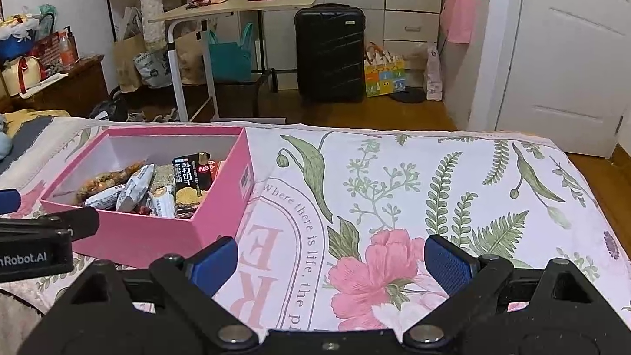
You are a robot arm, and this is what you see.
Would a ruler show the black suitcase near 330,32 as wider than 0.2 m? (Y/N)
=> Y
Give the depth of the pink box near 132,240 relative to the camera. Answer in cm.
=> 34.3 cm
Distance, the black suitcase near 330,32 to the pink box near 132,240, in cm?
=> 149.0 cm
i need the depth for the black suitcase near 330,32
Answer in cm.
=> 157.9 cm
